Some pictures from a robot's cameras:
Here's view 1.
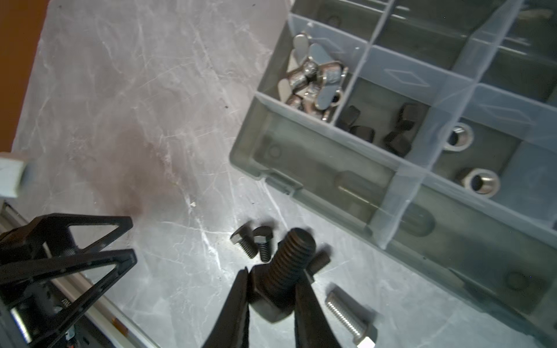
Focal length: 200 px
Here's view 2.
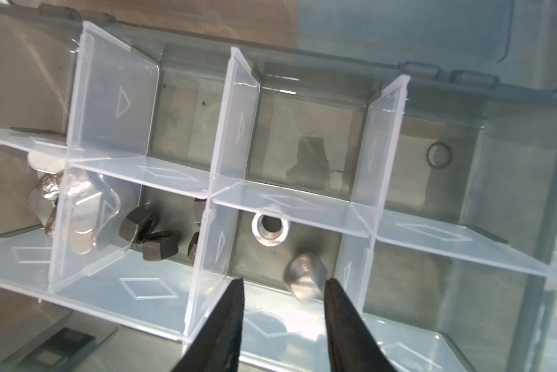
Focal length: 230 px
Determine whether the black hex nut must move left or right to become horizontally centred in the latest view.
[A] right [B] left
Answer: A
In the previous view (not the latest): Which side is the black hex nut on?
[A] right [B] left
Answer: A
